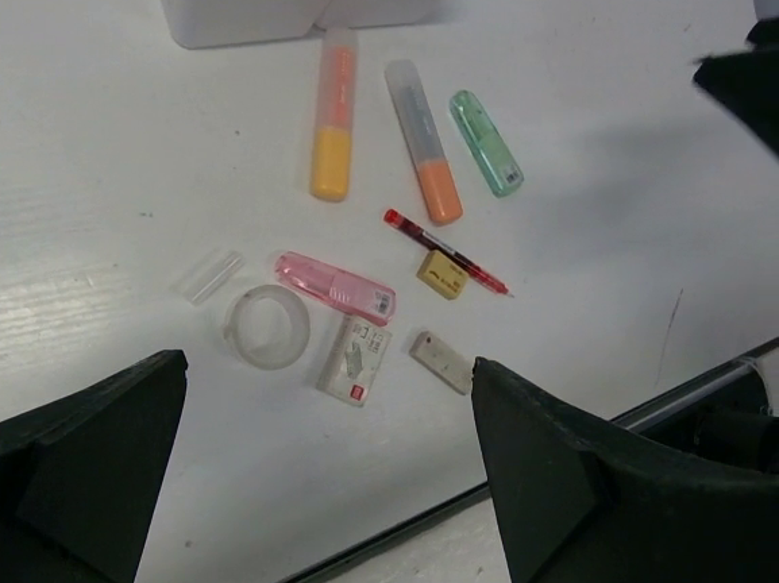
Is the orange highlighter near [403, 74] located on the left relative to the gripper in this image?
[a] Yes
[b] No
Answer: [b]
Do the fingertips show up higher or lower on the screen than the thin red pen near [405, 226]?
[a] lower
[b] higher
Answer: [a]
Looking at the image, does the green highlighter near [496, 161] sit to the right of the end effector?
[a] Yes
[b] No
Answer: [a]
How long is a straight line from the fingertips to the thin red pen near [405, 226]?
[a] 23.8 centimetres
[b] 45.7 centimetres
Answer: [a]
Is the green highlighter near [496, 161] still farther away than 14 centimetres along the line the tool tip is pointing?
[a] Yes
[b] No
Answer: [a]
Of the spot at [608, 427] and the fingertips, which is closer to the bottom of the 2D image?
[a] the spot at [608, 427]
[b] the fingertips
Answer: [a]
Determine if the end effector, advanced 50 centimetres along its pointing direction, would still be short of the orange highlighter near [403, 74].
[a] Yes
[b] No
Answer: [b]
